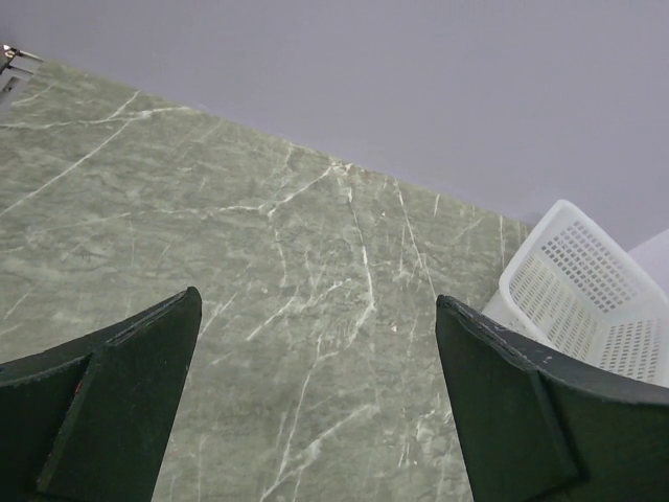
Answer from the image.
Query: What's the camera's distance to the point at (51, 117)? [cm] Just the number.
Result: 48.5
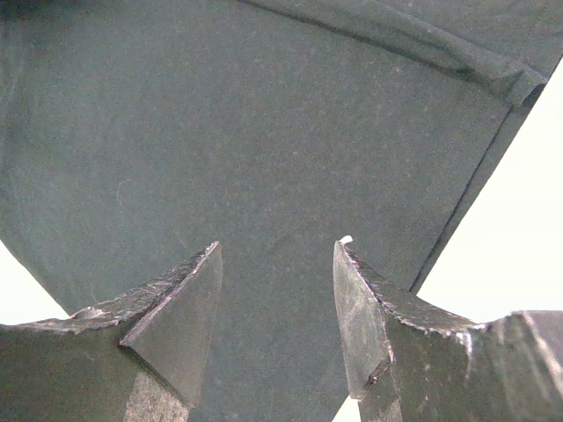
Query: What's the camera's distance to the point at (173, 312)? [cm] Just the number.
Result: 8.8
